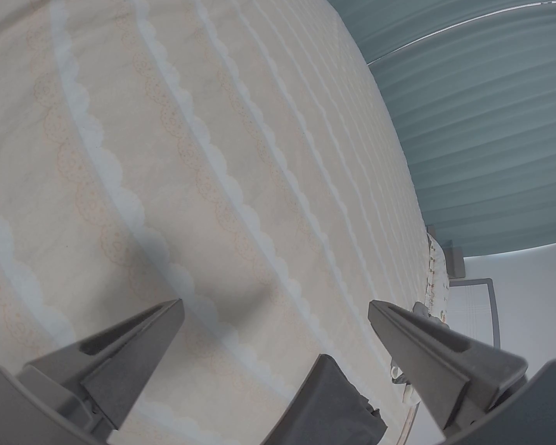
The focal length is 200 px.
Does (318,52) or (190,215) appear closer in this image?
(190,215)

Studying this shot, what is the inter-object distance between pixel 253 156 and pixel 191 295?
0.131 metres

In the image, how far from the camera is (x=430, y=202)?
1.328 meters

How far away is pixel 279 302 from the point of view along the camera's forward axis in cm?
18.5

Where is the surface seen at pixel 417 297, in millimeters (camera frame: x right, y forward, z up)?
(558, 694, -308)

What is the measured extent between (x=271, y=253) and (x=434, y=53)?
1.565m

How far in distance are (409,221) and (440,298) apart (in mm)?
499

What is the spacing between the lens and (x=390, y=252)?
0.462 m

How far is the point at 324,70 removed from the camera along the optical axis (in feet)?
1.157

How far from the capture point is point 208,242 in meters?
0.144

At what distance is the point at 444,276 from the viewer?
3.190 ft

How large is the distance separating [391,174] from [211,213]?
649 millimetres

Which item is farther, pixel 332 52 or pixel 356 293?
pixel 332 52

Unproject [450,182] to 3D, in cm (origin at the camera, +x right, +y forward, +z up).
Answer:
(125.0, 117.1, 26.5)

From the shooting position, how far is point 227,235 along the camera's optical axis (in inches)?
6.18

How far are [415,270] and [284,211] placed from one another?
0.777 metres

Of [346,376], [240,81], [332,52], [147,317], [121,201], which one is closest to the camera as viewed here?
[147,317]

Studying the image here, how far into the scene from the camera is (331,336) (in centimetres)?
24.1

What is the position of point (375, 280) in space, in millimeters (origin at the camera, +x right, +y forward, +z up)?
(190, 367, -115)

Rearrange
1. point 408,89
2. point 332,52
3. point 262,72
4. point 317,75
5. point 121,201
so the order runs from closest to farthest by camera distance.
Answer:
point 121,201 → point 262,72 → point 317,75 → point 332,52 → point 408,89

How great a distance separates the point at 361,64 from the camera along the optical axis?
0.726 meters

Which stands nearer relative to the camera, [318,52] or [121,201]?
[121,201]

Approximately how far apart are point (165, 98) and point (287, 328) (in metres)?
0.232
